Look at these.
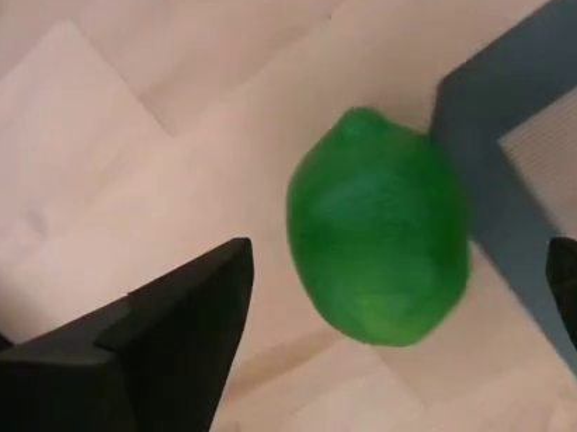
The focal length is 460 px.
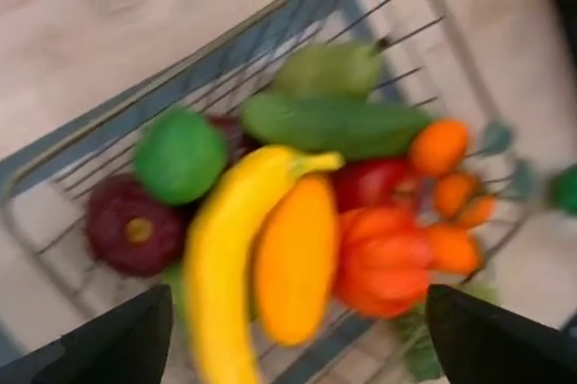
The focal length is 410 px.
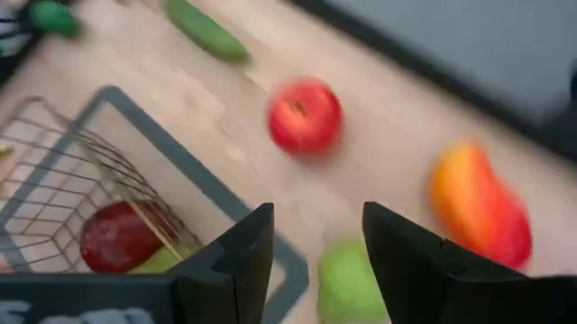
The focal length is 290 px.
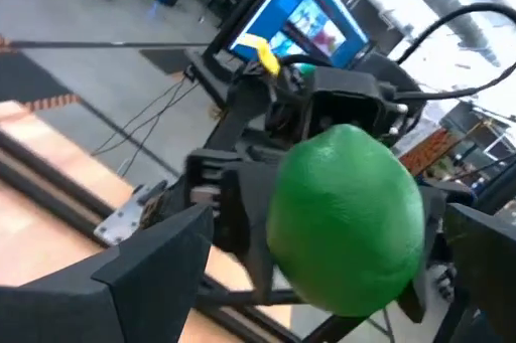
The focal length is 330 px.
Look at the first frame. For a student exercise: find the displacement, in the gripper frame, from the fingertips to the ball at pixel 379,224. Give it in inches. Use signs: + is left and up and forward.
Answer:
[+0.2, +0.3, +0.2]
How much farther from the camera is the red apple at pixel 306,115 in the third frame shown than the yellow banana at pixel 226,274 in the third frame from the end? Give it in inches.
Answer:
1.6
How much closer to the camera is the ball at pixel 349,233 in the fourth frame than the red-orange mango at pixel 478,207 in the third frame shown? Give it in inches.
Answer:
4.8
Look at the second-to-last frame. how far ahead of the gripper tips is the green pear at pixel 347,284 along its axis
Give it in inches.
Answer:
3.8
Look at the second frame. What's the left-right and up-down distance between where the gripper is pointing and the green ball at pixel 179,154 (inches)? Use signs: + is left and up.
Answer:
[+2.0, +0.8]
